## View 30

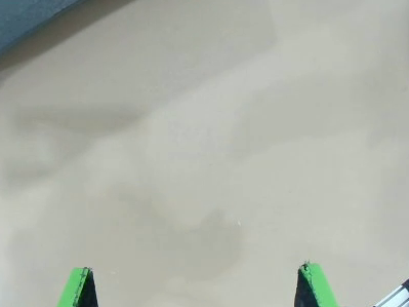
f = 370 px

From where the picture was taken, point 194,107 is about 0.24m away.
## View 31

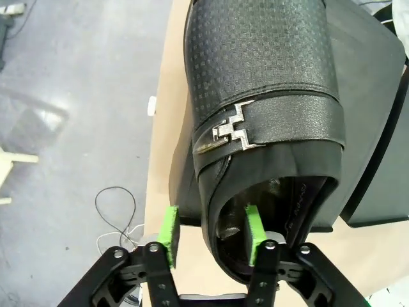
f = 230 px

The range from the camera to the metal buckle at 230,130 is 0.10m.
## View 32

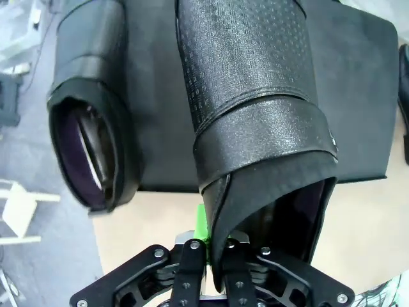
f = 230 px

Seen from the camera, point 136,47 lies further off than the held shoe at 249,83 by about 0.14m.
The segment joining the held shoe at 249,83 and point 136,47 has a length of 0.19m.
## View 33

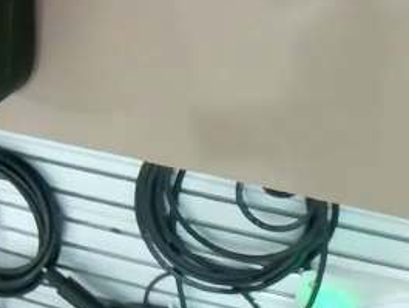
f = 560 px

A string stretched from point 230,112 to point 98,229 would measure 0.28m.
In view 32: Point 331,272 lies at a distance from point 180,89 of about 0.43m.
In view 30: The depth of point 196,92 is 0.24m.
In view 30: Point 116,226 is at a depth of 0.24m.
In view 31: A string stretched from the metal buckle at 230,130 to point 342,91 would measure 0.15m.
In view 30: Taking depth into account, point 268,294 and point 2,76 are 0.24m apart.
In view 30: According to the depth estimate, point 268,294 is 0.26m from the camera.
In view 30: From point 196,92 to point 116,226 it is 0.10m.
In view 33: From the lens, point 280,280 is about 0.52m away.
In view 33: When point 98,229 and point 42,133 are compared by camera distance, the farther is point 98,229.
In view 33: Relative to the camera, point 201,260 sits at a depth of 0.53m.
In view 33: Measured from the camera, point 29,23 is 0.32m away.
